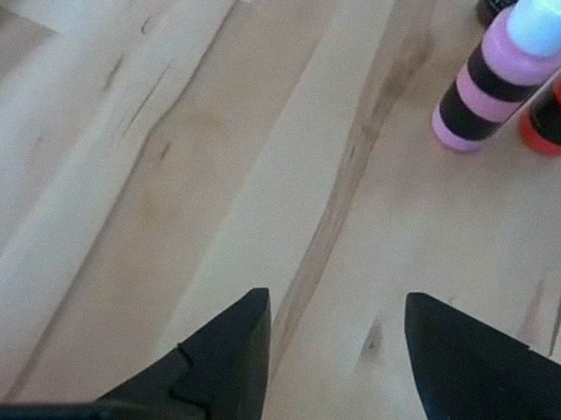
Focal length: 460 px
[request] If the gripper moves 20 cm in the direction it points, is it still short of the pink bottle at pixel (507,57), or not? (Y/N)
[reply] N.
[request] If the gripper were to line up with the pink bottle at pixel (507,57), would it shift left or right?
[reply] Right.
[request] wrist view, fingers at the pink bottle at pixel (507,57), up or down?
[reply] Up.
